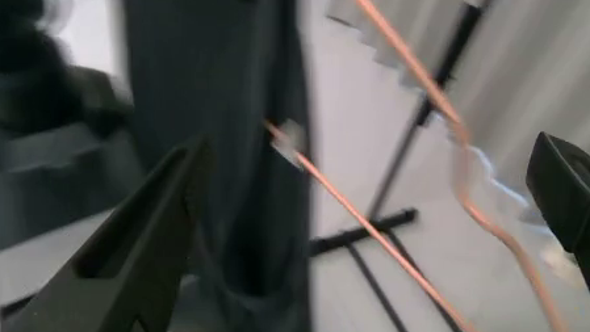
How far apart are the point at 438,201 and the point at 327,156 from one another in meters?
0.409

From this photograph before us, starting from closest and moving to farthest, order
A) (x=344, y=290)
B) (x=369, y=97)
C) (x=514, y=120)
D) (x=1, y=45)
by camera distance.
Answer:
(x=1, y=45), (x=344, y=290), (x=514, y=120), (x=369, y=97)

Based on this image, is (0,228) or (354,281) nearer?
(0,228)

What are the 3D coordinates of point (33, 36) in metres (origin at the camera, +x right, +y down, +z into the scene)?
(-0.227, -0.114, 0.392)

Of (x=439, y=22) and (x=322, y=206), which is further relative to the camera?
(x=439, y=22)

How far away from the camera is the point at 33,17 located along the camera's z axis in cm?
38.0

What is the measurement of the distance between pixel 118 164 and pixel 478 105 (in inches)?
54.65

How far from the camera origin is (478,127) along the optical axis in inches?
61.35

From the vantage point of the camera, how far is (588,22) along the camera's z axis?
43.67 inches

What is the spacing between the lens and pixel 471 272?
1.243m

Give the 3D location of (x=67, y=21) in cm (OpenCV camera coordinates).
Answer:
(-86.7, -55.8, 170.6)

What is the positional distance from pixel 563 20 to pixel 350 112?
0.785 m

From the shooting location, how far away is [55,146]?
0.440 metres

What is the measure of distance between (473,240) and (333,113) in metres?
0.691

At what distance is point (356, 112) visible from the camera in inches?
65.19

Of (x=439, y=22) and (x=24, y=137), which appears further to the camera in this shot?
(x=439, y=22)

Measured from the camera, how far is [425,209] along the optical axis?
4.527 feet

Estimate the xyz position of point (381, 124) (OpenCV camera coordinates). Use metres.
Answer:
(0.342, -0.166, 1.631)

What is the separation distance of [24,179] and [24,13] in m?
0.151

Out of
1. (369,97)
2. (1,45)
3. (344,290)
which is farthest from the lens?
(369,97)

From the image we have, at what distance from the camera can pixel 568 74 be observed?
119.5 cm

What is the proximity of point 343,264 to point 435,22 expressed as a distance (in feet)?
3.337

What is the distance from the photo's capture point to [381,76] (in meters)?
1.838
